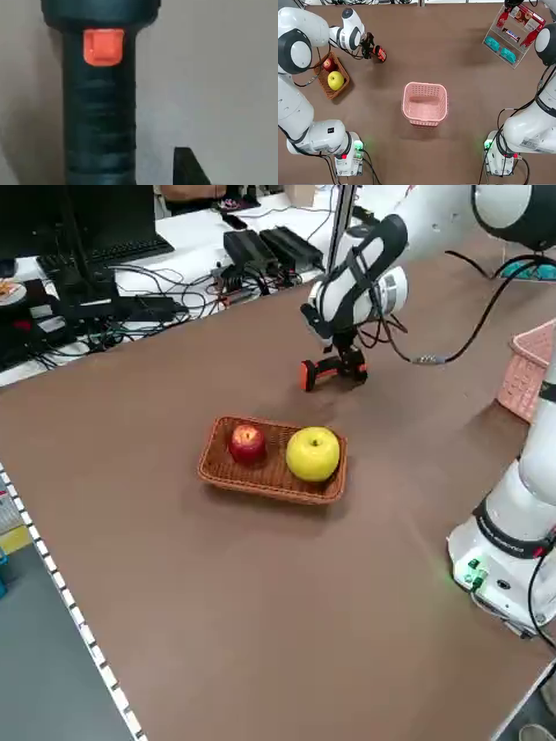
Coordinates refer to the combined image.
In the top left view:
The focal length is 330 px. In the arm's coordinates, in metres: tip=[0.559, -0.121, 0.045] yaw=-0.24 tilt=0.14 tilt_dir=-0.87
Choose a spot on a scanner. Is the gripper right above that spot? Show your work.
Scanner: pixel (101, 134)
Spot straight below the gripper: (80, 151)
Error right in the picture ~ 0.008 m
Error up in the picture ~ 0.019 m
Picture right, in the arm's axes = (cos(yaw), sin(yaw)) = (cos(-0.24), sin(-0.24)) = (0.971, -0.238)
Picture up, in the arm's axes = (-sin(yaw), cos(yaw)) = (0.238, 0.971)
Move = error right * picture right + error up * picture up = 0.008 * (0.971, -0.238) + 0.019 * (0.238, 0.971) = (0.012, 0.017) m
Goal = tip + move = (0.559, -0.121) + (0.012, 0.017) = (0.571, -0.104) m
Length of the move = sqrt(0.012**2 + 0.017**2) = 0.021 m
Lined up (within 0.02 m)? 0.021 >= 0.02, so no
